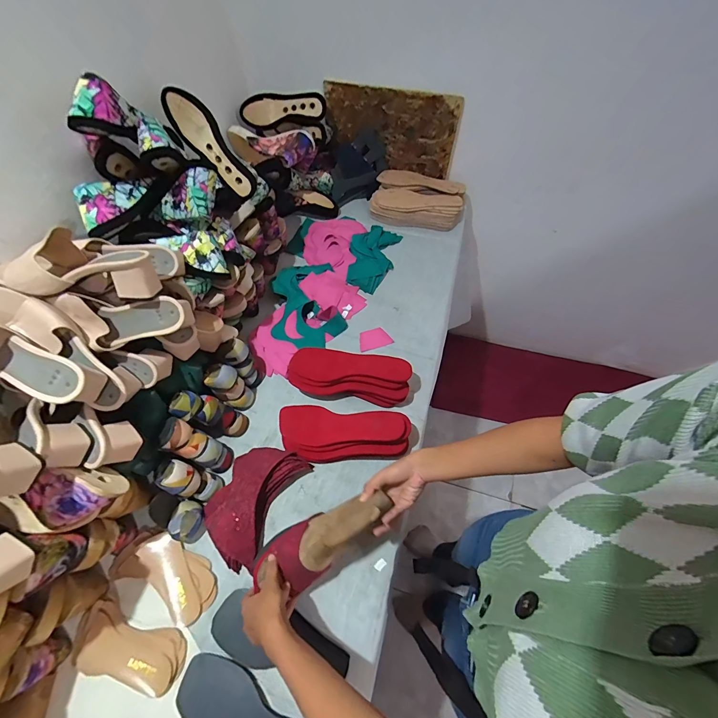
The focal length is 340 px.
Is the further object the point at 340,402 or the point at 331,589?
the point at 340,402

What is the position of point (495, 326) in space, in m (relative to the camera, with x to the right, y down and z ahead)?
(0.602, -0.144, 1.484)

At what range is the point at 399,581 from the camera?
1.187 meters

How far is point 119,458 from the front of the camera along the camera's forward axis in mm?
491

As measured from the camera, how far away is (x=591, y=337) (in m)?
1.241

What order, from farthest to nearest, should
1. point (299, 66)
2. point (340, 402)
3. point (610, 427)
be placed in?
point (299, 66)
point (340, 402)
point (610, 427)

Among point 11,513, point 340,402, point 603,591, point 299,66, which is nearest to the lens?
point 603,591

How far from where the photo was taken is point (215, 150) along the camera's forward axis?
688 mm

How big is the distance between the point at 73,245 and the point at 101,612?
0.586m

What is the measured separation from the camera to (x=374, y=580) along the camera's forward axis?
21.87 inches

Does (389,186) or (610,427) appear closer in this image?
(610,427)

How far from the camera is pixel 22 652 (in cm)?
45.3

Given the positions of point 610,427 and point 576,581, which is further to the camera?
point 610,427

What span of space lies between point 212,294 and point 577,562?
67.4 centimetres

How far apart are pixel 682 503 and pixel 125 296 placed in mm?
634

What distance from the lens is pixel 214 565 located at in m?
0.583

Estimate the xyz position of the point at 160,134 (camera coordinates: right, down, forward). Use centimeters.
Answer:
(-32.4, -36.7, 54.9)

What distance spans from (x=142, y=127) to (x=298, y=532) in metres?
0.703

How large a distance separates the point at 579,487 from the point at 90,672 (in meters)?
0.727

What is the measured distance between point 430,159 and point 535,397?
46.84 inches

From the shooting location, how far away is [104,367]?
495 millimetres

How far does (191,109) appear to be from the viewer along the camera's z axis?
0.651 metres

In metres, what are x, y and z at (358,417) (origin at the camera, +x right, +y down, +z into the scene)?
(-0.001, 0.111, 0.633)
